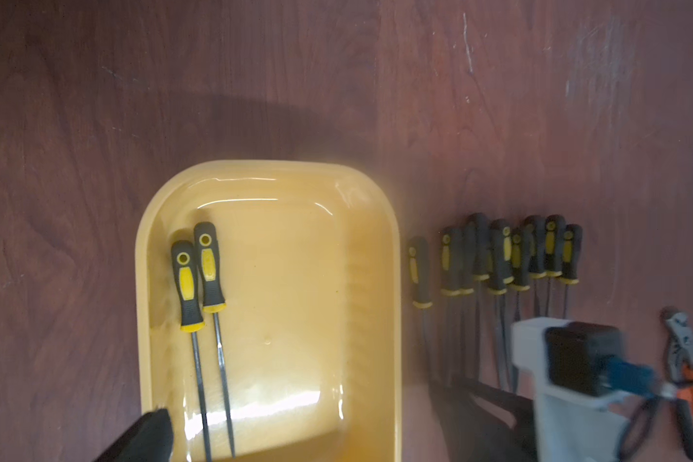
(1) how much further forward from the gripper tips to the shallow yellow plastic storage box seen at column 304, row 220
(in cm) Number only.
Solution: 18.5
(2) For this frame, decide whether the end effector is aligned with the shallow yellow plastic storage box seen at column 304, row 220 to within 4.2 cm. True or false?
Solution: true
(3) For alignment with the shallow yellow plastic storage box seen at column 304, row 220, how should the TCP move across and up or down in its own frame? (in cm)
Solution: left 0.7, then down 2.7
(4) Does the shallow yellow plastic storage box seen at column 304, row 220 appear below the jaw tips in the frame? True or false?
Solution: false
